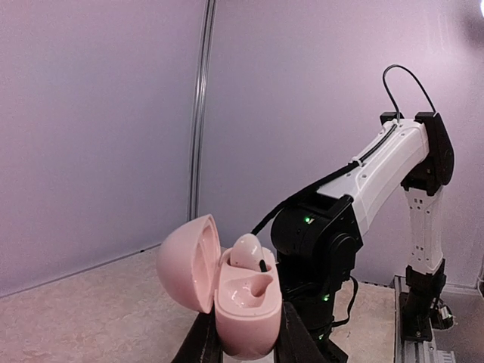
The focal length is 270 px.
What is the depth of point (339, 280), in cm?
23.7
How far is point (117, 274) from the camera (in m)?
0.593
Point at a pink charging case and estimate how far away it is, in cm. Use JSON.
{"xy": [197, 277], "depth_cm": 7.7}
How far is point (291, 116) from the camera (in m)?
0.800
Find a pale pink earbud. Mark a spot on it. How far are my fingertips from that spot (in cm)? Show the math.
Where the fingertips would meet: at (246, 314), depth ~ 9.4 cm
Pale pink earbud: at (246, 253), depth ~ 9.1 cm
Forward = object depth - fingertip depth = 9.1 - 9.4 = -0.3 cm
Right of the fingertips ~ 0.0 cm
Down from the fingertips ~ -2.6 cm
Distance = sqrt(forward**2 + right**2 + down**2) = sqrt((-0.3)**2 + 0.0**2 + (-2.6)**2) = 2.6 cm
